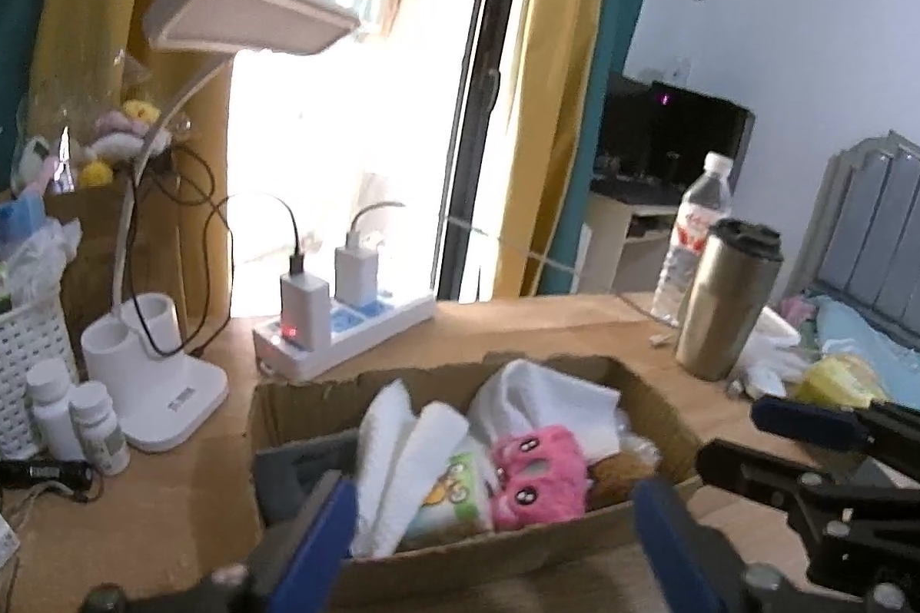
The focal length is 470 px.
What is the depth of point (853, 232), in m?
1.579
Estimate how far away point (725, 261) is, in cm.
40.8
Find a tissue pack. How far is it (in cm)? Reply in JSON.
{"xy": [452, 503], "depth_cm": 21.8}
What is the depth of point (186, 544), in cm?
22.1
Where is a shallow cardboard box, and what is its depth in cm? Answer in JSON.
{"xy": [494, 561], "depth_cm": 22.2}
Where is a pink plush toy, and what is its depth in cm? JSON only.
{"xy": [540, 476], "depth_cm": 24.8}
